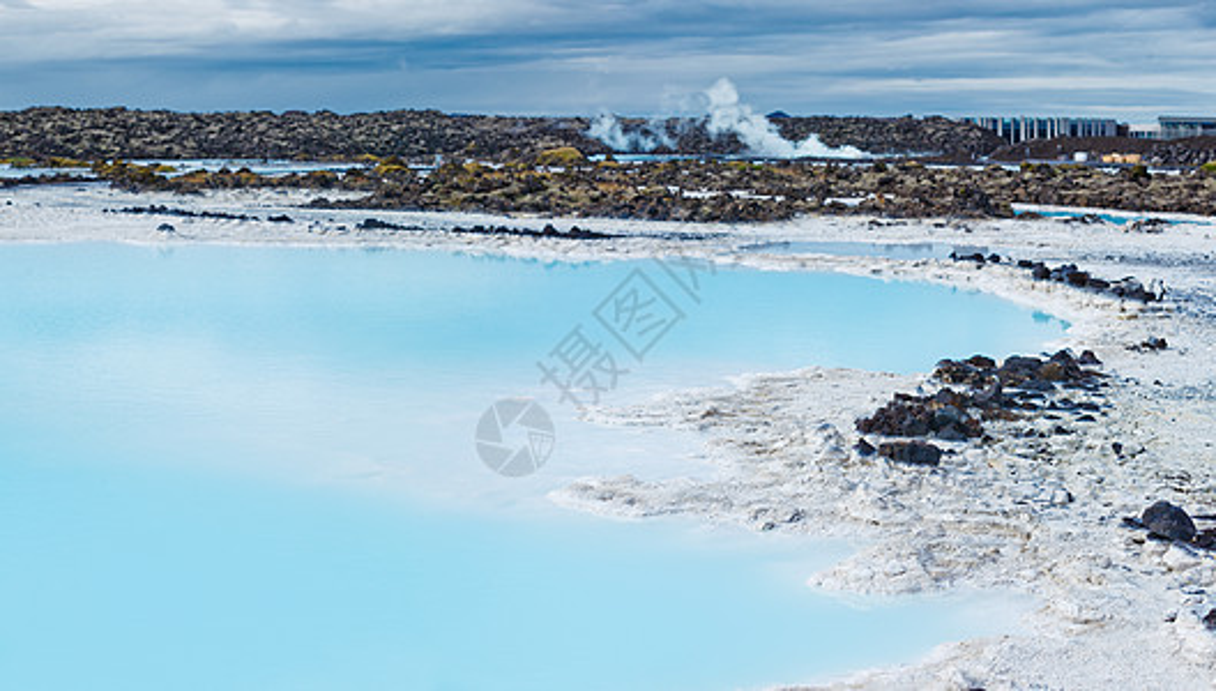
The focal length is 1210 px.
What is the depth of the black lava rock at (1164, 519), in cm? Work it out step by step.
Edge pixels: (1142, 511), (1196, 533)
Physical span ~ 30.4 cm
Span in the image = sqrt((1196 - 1142)**2 + (533 - 511)**2) = 58 px
Distance = focal length * physical span / span in the image = 1210 * 30.4 / 58 = 634.2 cm
